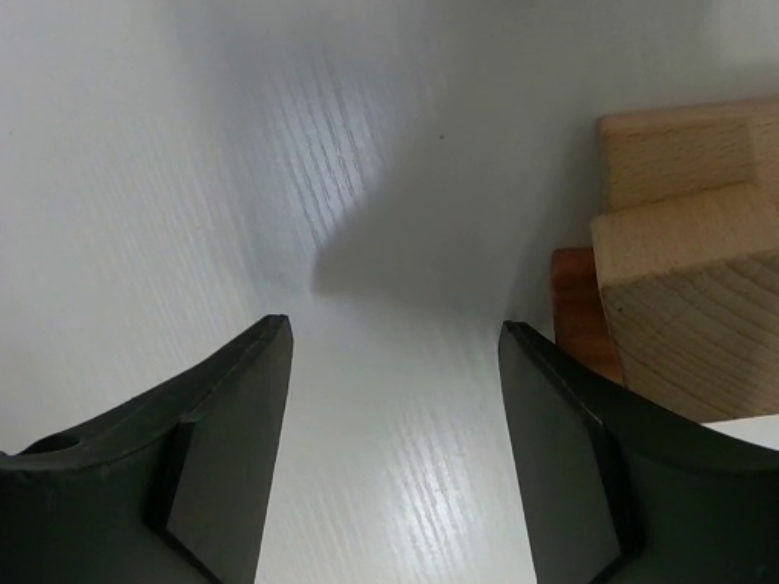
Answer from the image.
I'm aiming for the tower near (712, 296): left or right from here? right
